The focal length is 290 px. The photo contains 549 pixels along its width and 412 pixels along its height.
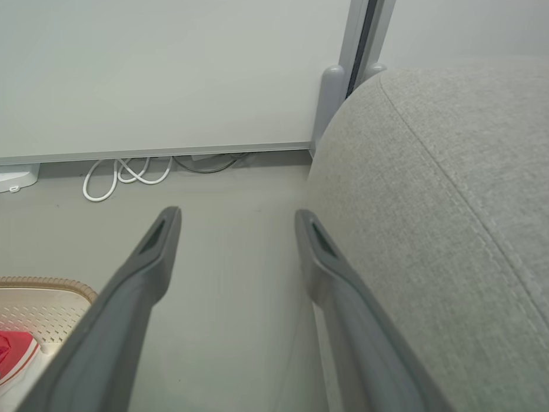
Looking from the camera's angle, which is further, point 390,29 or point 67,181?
point 67,181

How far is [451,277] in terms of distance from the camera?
0.146 meters

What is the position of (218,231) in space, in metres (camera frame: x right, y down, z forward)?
(-0.112, 0.049, 0.554)

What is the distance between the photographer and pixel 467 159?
0.570 feet

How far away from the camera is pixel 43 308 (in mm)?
313

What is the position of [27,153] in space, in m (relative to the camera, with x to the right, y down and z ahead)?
(-0.525, -0.113, 0.543)

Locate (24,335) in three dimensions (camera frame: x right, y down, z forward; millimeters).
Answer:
(-330, 172, 335)

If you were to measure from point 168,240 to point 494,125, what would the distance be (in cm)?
20.3

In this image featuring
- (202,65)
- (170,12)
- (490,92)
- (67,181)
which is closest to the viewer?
(490,92)

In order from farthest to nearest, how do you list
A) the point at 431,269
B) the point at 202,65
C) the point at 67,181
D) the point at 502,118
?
the point at 67,181, the point at 202,65, the point at 502,118, the point at 431,269

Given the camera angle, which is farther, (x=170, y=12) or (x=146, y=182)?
(x=146, y=182)

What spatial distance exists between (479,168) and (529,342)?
0.296 feet

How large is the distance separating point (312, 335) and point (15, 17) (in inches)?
26.13

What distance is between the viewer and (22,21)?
38.1 centimetres

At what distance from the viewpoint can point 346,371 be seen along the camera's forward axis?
6.6 cm

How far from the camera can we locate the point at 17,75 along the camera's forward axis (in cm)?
43.3

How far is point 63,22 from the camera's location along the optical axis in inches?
15.55

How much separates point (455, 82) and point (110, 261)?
541 millimetres

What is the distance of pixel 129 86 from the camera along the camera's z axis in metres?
0.484

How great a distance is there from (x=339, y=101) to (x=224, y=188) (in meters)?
0.299

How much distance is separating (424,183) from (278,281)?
352mm

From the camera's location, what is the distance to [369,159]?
0.228 m

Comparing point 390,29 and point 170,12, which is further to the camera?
point 390,29
